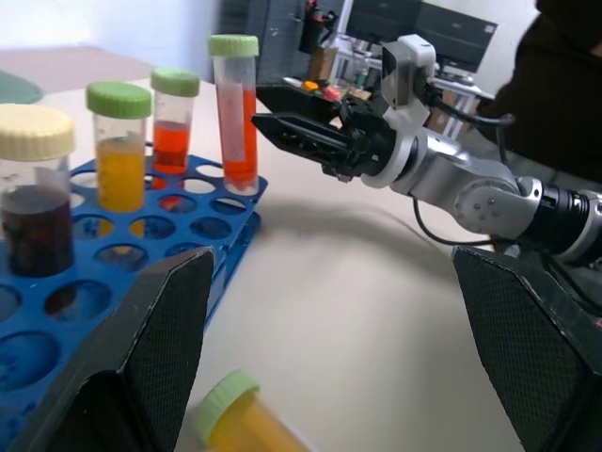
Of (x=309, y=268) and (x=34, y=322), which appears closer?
(x=34, y=322)

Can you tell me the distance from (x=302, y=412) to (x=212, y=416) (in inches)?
2.02

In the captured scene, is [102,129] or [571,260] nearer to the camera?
[102,129]

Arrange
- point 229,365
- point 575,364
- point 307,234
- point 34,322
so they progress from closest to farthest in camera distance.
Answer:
1. point 575,364
2. point 34,322
3. point 229,365
4. point 307,234

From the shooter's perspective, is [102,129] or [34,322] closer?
[34,322]

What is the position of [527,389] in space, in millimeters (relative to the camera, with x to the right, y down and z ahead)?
(43, 31, 69)

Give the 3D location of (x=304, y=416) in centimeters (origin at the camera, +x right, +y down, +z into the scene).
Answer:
(0.2, 10.0, 19.3)

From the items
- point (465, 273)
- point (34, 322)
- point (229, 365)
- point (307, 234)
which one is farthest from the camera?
point (307, 234)

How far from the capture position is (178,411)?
7.4 cm

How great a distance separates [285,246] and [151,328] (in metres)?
0.259

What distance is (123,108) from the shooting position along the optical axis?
0.689 ft

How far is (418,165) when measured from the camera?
306mm

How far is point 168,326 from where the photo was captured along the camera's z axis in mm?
71

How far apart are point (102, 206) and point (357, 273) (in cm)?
19.9

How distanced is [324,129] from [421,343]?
0.171 meters

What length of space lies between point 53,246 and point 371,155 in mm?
226

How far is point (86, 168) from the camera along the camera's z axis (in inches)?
10.89

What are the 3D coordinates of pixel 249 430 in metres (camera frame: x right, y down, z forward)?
(-0.023, 0.091, 0.164)

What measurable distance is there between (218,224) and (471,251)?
198mm

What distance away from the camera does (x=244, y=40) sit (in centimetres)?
24.0

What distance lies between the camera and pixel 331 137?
28.8cm

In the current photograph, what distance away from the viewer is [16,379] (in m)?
0.144

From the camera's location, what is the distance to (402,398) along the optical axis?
0.709 ft
